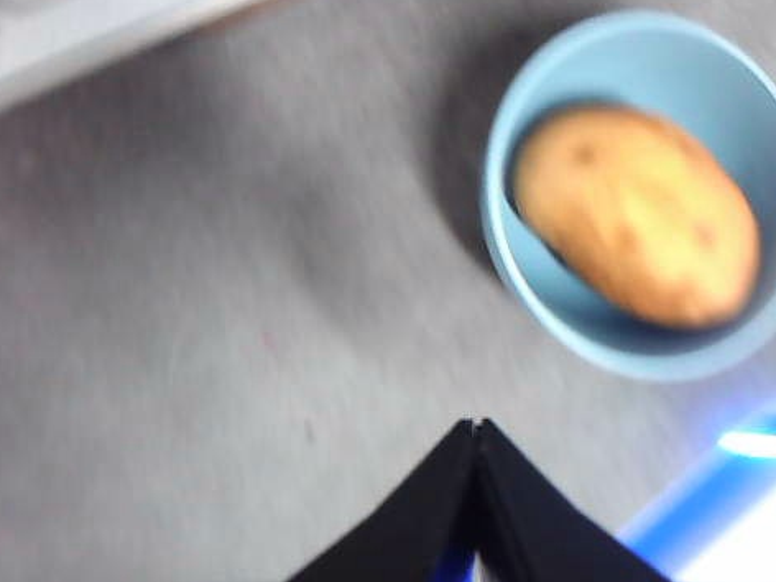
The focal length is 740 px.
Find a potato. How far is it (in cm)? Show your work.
Pixel: (617, 186)
Edges: (550, 119), (740, 310)
Size in the image = √((740 - 550)² + (310 - 119)²) = 269 px
True size ≈ 9.6 cm
Depth = focal length × true size / size in the image = 740 × 9.6 / 269 = 26.4 cm
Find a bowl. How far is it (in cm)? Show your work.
Pixel: (661, 63)
Edges: (649, 12), (649, 378)
Size in the image = 378 - 12 = 366 px
True size ≈ 12.2 cm
Depth = focal length × true size / size in the image = 740 × 12.2 / 366 = 24.7 cm
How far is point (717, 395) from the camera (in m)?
0.315
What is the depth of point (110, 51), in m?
0.217
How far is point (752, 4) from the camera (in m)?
0.330
